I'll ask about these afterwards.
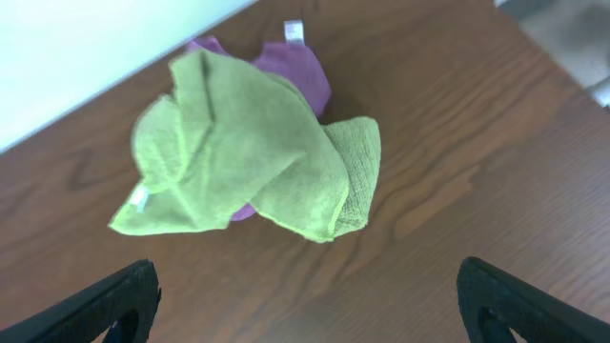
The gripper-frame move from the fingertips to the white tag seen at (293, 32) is 0.5 inches to the left, 2.7 inches up and 12.7 inches forward.
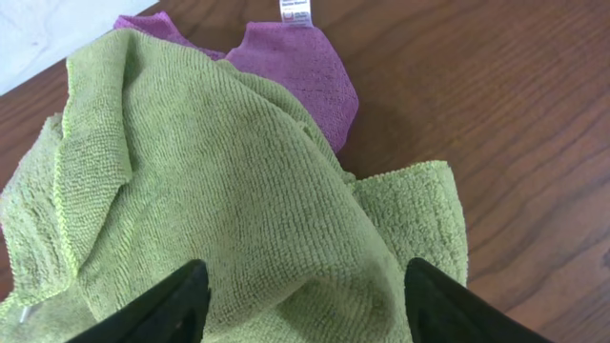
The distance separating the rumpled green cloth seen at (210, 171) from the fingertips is 2.3 inches.
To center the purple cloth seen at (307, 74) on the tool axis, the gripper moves 0.1 inches to the right and 1.7 inches up.
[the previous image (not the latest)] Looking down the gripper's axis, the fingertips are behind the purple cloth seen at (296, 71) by 11.5 inches.
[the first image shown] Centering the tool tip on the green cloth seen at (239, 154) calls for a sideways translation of 2.2 inches to the left.
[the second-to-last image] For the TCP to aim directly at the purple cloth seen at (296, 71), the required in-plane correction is 0.3 inches to the left and 1.1 inches up.
